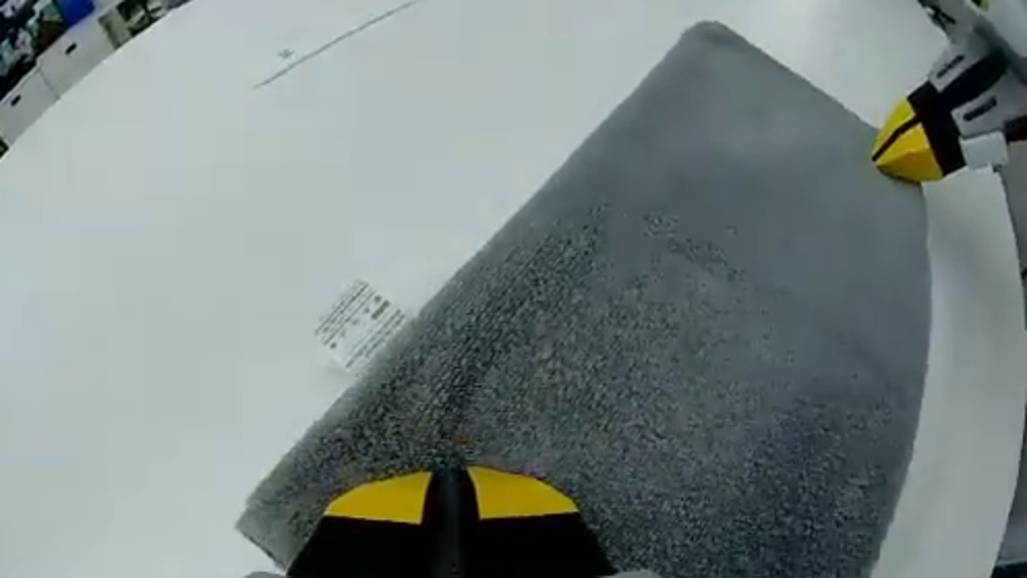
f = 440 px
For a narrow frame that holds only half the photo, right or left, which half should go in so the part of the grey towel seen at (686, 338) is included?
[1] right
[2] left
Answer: 1
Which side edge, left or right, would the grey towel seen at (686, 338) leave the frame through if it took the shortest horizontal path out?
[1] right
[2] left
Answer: 1
